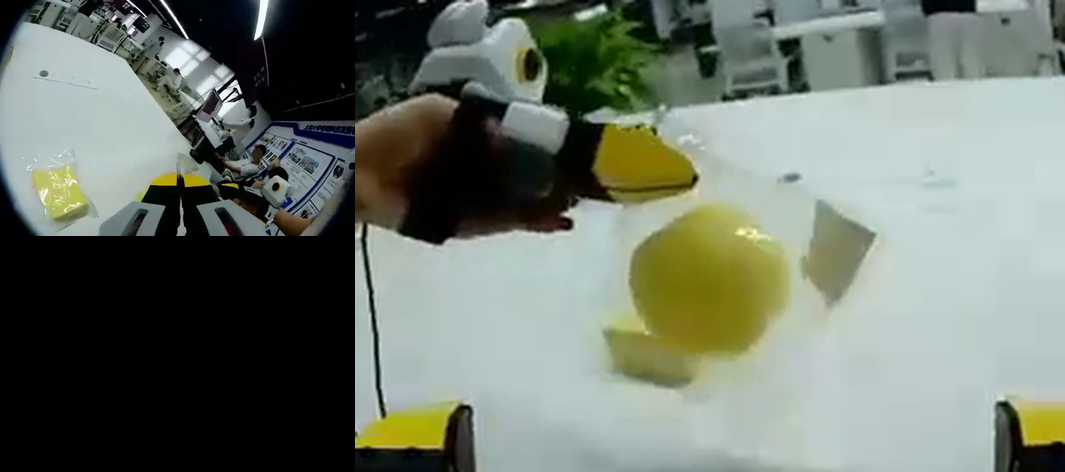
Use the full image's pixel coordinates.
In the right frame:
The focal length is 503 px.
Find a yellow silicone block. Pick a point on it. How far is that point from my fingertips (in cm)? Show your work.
Where the fingertips would meet: pixel (775, 397), depth ≈ 12.8 cm
Yellow silicone block: pixel (707, 276), depth ≈ 23.3 cm
Ahead = object depth − fingertip depth = 23.3 − 12.8 = 10.5 cm
Right of the fingertips ≈ -2.3 cm
Down from the fingertips ≈ -1.6 cm
Straight-line distance = √(ahead² + right² + down²) = √(10.5² + (-2.3)² + (-1.6)²) = 10.9 cm
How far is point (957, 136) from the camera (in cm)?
73.9
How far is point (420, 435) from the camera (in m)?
0.081
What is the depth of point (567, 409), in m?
0.362
